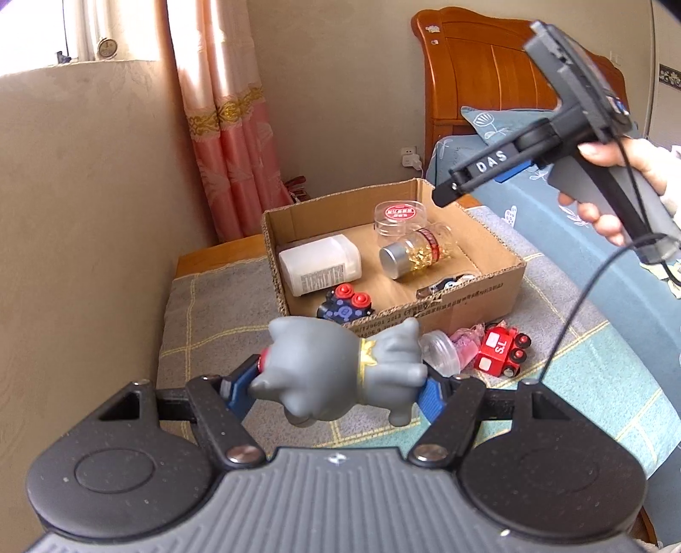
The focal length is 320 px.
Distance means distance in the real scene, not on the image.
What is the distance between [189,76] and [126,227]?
0.404m

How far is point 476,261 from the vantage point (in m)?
0.383

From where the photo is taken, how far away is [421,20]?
953 millimetres

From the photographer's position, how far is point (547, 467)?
4.7 centimetres

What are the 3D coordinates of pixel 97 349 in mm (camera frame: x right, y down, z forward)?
(-228, 61, 237)

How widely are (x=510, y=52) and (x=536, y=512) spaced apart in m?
1.744

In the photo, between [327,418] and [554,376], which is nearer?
[327,418]

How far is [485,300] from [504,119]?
1.227 meters

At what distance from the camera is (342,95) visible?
47.52 inches

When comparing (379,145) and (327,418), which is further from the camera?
(379,145)

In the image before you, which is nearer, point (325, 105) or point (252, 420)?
point (252, 420)

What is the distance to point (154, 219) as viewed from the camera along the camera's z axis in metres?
0.441

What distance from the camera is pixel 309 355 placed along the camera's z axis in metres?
0.120

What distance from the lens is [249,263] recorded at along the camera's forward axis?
0.454m

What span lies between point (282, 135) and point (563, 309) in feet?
4.176

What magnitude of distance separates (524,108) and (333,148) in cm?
98.2

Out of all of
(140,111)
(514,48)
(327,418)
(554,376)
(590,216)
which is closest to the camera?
(327,418)

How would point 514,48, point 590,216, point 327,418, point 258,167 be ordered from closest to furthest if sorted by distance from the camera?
point 327,418 → point 590,216 → point 258,167 → point 514,48

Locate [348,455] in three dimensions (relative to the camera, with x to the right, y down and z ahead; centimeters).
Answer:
(0.3, 3.6, 6.0)

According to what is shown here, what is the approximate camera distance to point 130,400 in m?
0.079

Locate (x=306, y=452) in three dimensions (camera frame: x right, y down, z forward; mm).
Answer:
(-6, 35, 61)

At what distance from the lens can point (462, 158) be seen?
1071 millimetres

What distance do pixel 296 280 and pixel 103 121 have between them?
330 mm
